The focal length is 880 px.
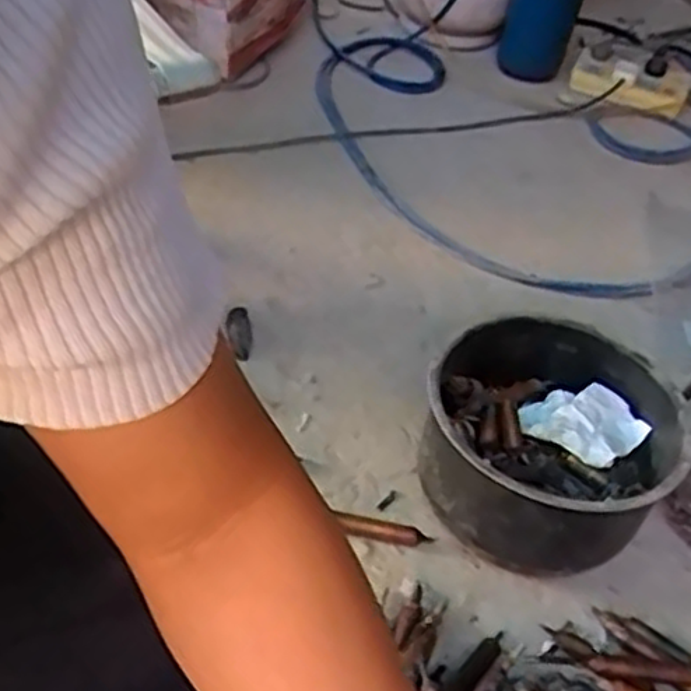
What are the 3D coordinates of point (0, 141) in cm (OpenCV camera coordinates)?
(-7.7, -4.5, 19.2)

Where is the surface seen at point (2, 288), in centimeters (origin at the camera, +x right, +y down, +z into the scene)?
(-8.9, -1.5, 22.4)

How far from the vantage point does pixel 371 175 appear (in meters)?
1.20

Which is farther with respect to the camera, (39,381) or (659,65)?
(659,65)

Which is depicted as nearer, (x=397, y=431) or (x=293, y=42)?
(x=397, y=431)

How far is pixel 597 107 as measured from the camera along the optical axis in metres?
1.40

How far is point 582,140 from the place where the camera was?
1.35 m

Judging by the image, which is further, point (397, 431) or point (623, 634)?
point (397, 431)

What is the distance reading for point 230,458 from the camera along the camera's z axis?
330 mm

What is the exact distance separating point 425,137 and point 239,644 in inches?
43.54

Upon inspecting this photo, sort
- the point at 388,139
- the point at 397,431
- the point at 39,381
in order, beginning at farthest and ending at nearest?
the point at 388,139
the point at 397,431
the point at 39,381

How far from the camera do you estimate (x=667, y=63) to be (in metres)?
1.44

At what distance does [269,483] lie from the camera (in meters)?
0.34

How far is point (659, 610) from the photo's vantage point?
811mm

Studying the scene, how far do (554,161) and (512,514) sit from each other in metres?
0.73

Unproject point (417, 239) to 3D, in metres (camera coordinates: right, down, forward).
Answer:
(0.091, -0.135, 1.129)

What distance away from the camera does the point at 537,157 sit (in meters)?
1.32

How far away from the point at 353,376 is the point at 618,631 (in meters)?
0.39

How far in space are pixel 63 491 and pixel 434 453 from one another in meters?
0.47

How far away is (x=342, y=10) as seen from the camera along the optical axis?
1.52 m

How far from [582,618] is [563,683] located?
70 millimetres

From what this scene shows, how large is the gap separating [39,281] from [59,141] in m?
0.04

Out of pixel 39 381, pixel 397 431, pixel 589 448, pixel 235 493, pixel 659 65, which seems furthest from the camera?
pixel 659 65
